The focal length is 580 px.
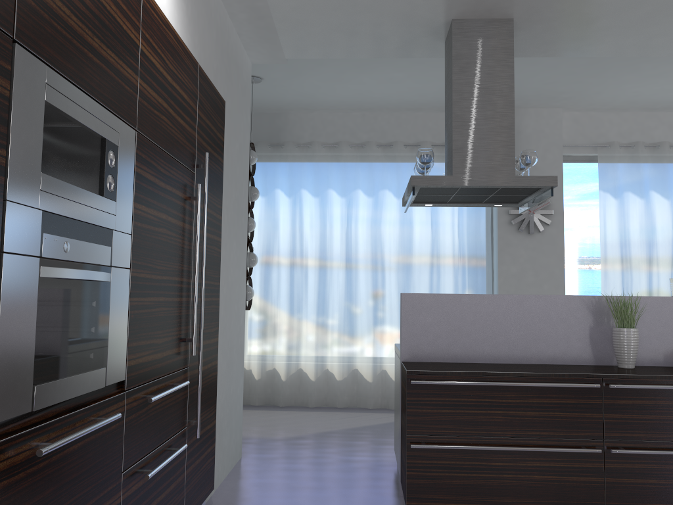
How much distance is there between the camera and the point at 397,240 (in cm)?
678

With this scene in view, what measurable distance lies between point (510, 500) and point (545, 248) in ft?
13.0

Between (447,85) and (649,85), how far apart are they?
3065mm

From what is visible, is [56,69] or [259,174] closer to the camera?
[56,69]

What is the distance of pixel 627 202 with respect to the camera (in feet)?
22.2

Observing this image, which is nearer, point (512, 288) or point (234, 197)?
point (234, 197)

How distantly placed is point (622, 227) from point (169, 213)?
5716mm

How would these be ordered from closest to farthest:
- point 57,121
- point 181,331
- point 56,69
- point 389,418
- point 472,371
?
point 56,69 < point 57,121 < point 181,331 < point 472,371 < point 389,418

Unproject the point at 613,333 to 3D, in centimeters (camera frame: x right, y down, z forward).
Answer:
(173, 50, 363)

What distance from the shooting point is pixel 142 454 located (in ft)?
7.78

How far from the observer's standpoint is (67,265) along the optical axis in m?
1.75

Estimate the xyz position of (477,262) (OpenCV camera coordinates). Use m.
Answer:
(1.63, 0.12, 6.73)

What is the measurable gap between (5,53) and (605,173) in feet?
21.8

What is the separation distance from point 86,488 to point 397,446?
2585 mm

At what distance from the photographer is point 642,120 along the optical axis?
6.87m

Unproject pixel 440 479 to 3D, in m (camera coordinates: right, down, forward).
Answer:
(0.59, 1.28, 3.28)

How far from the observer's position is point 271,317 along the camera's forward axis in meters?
6.83

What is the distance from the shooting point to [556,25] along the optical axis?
162 inches

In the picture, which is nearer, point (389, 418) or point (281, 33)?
point (281, 33)

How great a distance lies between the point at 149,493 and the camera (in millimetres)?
2447

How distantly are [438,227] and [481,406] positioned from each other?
3.74 meters

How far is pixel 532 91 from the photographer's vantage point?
20.5ft

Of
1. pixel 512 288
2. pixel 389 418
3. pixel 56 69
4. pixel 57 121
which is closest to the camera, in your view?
pixel 56 69
